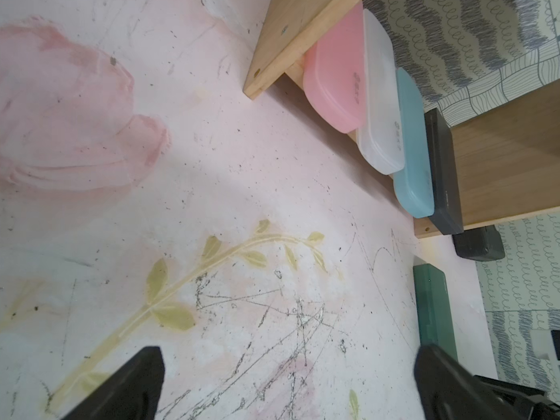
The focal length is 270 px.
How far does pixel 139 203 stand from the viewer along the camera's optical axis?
190 millimetres

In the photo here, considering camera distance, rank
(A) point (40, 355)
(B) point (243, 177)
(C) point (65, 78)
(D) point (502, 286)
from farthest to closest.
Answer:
(D) point (502, 286) → (B) point (243, 177) → (C) point (65, 78) → (A) point (40, 355)

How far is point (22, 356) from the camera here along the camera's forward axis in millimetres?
137

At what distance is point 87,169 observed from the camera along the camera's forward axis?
0.175 meters

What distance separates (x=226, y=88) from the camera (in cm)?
26.9

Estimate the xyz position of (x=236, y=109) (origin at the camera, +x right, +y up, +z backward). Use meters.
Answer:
(-0.043, 0.095, -0.271)

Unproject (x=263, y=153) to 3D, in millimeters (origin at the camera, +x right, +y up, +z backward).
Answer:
(-17, 55, -281)

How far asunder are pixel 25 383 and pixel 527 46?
2.411ft

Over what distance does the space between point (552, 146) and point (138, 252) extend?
1.769ft

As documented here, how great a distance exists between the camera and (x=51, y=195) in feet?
0.524

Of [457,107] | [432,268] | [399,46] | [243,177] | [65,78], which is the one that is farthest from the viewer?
[457,107]

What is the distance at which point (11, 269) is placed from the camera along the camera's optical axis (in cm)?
14.2

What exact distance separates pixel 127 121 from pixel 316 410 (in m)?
0.275

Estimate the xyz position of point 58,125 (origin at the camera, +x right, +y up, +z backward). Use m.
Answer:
(-0.136, 0.048, -0.170)

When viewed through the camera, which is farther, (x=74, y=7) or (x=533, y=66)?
(x=533, y=66)

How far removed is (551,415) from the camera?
0.895ft

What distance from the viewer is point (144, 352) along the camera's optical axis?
9.1cm

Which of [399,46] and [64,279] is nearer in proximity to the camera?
[64,279]

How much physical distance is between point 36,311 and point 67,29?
0.559 ft

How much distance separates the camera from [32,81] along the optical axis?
167 millimetres

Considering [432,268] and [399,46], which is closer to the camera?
[432,268]

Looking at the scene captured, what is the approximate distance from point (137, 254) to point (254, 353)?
0.115 metres

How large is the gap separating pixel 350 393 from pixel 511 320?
2.163 feet
